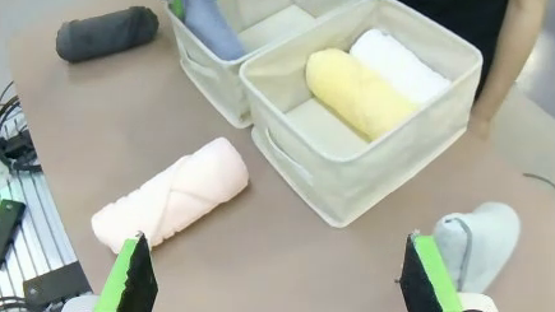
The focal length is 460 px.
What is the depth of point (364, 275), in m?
0.560
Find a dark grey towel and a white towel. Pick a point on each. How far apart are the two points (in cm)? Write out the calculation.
Dark grey towel: pixel (96, 37), depth ≈ 85.3 cm
White towel: pixel (377, 50), depth ≈ 70.7 cm
Gap in the image plane ≈ 50.7 cm
Depth gap = 85.3 - 70.7 = 14.6 cm
Distance = sqrt(gap in the image plane^2 + depth gap^2) = sqrt(50.7^2 + 14.6^2) = 52.8 cm
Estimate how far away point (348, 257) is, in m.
0.578
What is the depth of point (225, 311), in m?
0.550
